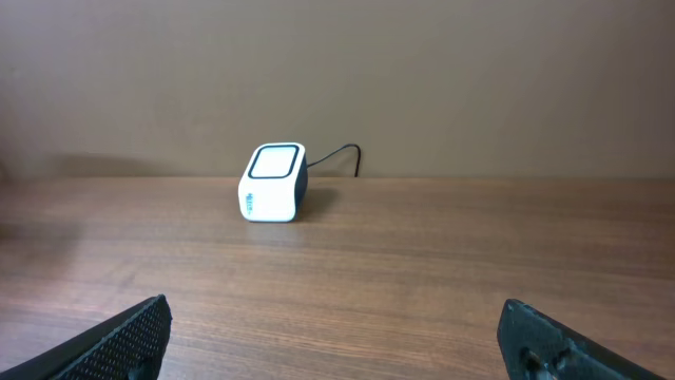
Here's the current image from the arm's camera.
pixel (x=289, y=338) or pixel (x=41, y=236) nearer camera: pixel (x=289, y=338)
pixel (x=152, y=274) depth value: 42.9 cm
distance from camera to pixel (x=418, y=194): 56.0 cm
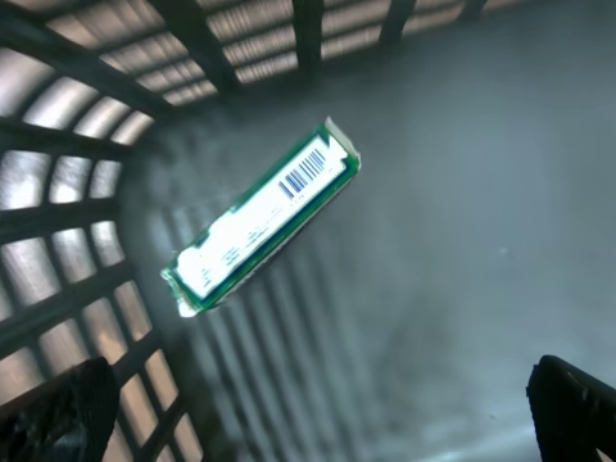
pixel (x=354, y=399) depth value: 22.3 cm
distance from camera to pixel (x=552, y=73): 19.8 cm
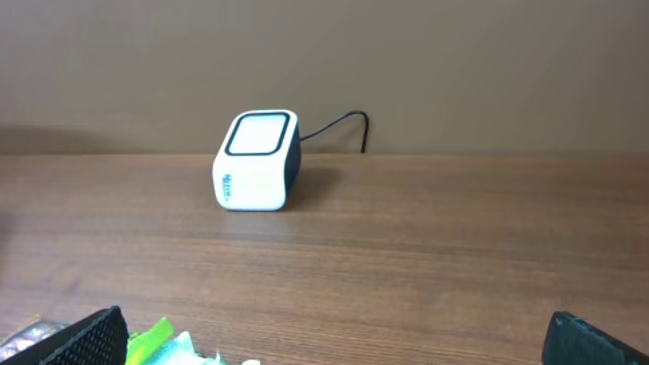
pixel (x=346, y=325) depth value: 34.7 cm
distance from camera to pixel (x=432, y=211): 48.1 cm
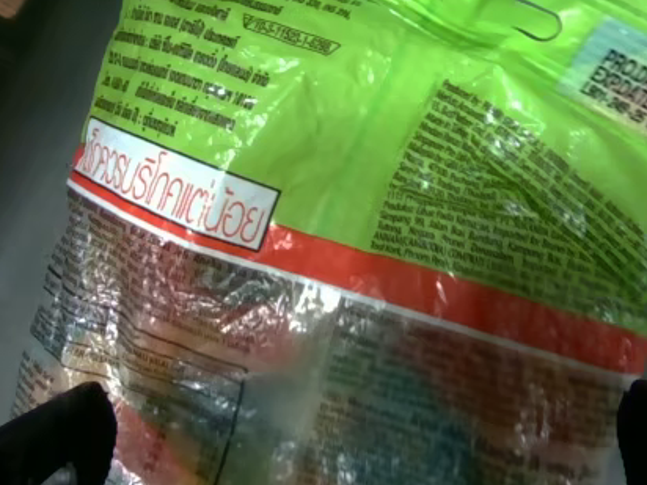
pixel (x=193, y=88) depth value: 9.7 cm
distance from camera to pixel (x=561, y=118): 9.3 cm
